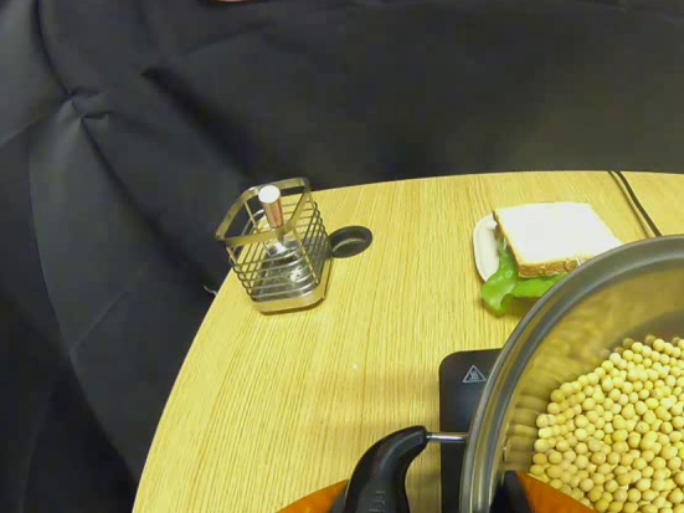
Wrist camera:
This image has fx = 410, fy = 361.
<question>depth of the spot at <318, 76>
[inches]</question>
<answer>20.0 in.</answer>
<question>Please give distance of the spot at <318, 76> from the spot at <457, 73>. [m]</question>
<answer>0.189 m.</answer>
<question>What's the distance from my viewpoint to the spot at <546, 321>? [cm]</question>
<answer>14.7 cm.</answer>
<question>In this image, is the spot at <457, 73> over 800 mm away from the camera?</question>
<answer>Nope.</answer>
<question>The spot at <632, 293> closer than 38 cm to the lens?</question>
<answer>Yep.</answer>
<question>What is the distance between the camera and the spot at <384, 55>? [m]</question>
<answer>0.465 m.</answer>
